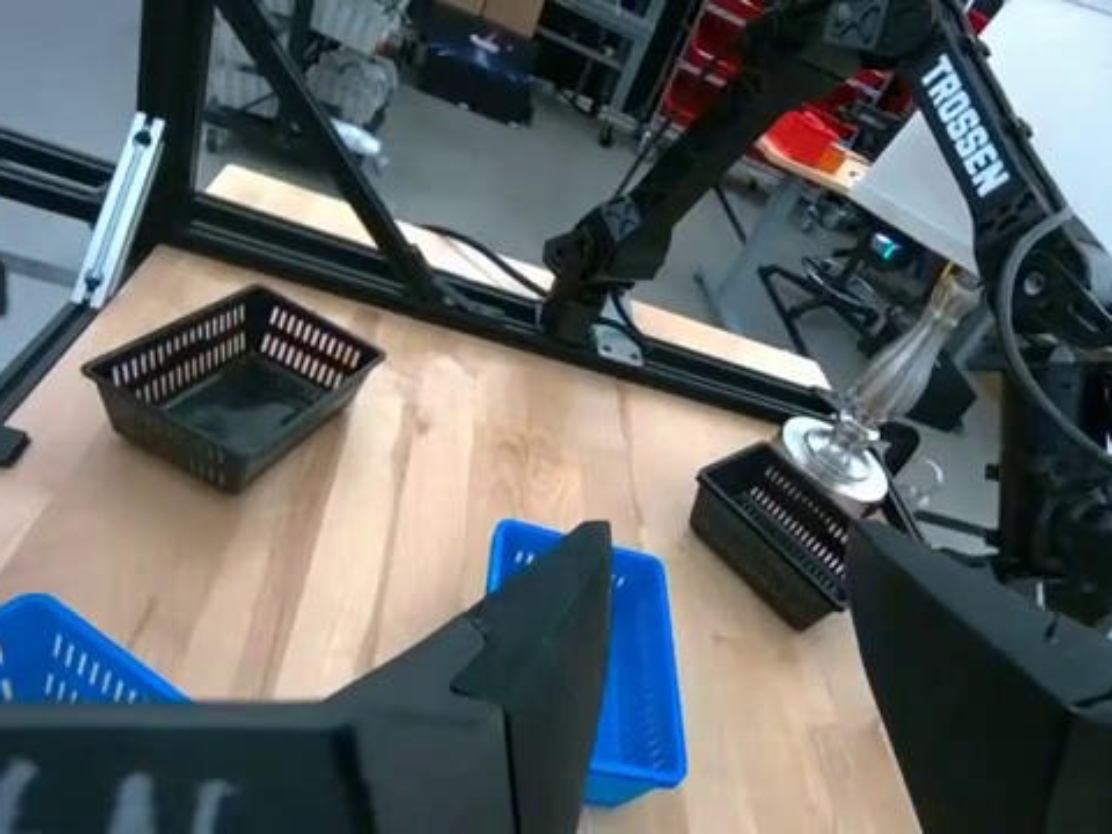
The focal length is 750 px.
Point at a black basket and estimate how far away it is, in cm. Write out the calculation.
Location: (232, 381)
Opposite edges: (141, 446), (306, 311)
Span in pixels = √((306 - 141)² + (446 - 311)²) = 213 px
Real span ≈ 15.2 cm
Depth = focal length × real span / span in pixels = 750 × 15.2 / 213 = 53.5 cm
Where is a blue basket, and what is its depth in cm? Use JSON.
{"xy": [649, 726], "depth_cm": 42.1}
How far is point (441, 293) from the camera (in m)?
0.707
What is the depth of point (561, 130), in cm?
425.0
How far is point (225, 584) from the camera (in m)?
0.420
